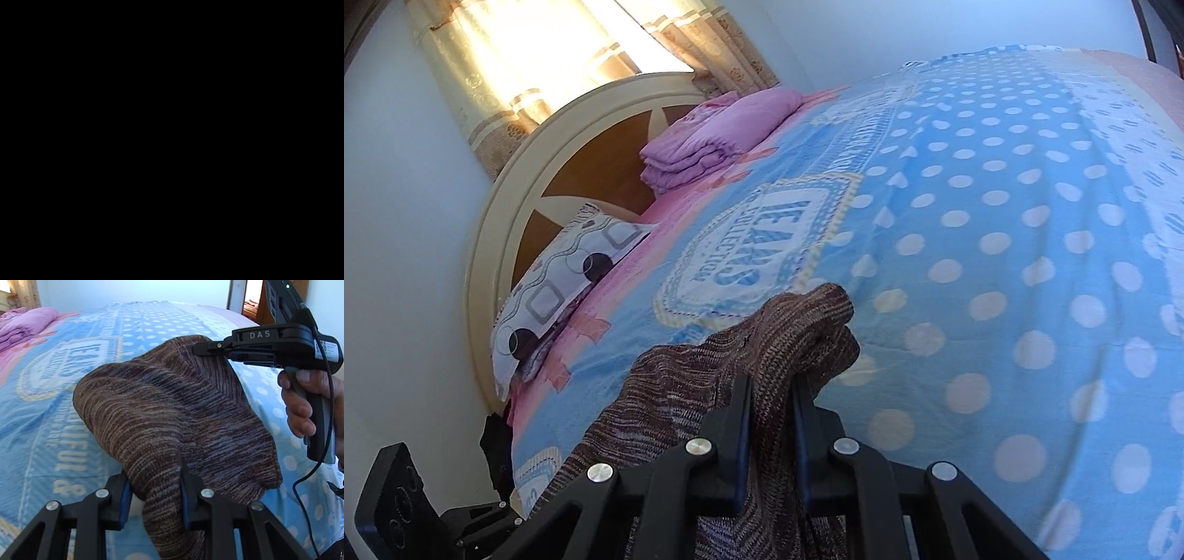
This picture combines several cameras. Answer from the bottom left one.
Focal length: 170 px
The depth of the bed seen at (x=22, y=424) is 21 cm.
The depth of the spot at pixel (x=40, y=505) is 14 cm.
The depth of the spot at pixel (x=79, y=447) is 21 cm.
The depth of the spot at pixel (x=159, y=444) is 11 cm.
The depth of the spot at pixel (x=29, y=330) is 52 cm.
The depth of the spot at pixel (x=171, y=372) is 19 cm.
